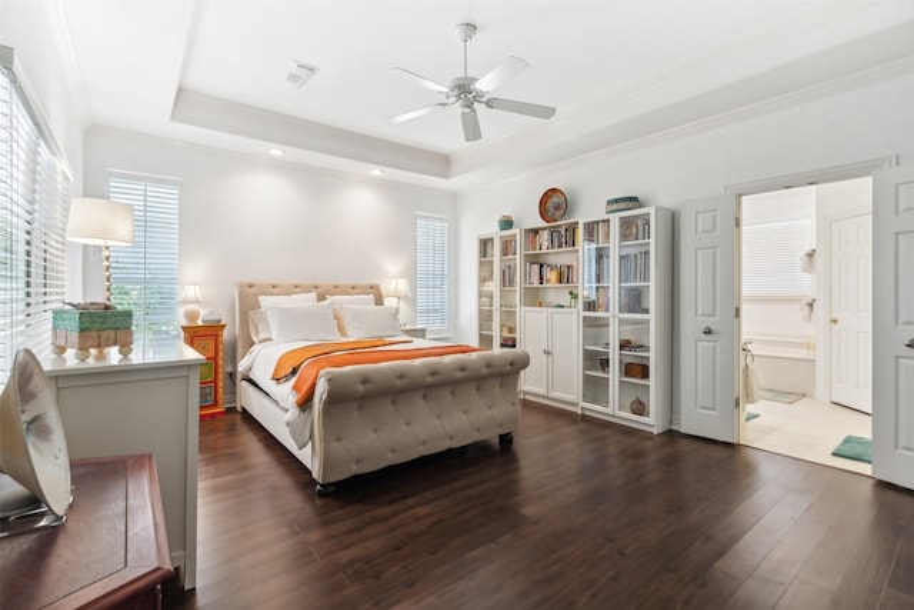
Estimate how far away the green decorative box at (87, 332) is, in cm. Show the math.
Opposite edges: (51, 332), (133, 332)
True span: about 32.9 cm
Span in the image = 133 - 51 = 82 px
Focal length: about 460 px
Distance from the camera = focal length * true span / span in the image = 460 * 32.9 / 82 = 184.6 cm
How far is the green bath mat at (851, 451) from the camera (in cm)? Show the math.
Opposite edges: (831, 453), (872, 461)
True span: about 32.7 cm
Span in the image = sqrt((872 - 831)^2 + (461 - 453)^2) = 42 px
Distance from the camera = focal length * true span / span in the image = 460 * 32.7 / 42 = 358.1 cm
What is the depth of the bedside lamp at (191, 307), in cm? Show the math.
Opposite edges: (191, 284), (192, 325)
True span: about 40.0 cm
Span in the image = sqrt((192 - 191)^2 + (325 - 284)^2) = 41 px
Distance from the camera = focal length * true span / span in the image = 460 * 40.0 / 41 = 448.8 cm
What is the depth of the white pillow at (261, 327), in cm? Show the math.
Opposite edges: (254, 309), (263, 342)
True span: about 35.0 cm
Span in the image = sqrt((263 - 254)^2 + (342 - 309)^2) = 34 px
Distance from the camera = focal length * true span / span in the image = 460 * 35.0 / 34 = 473.5 cm
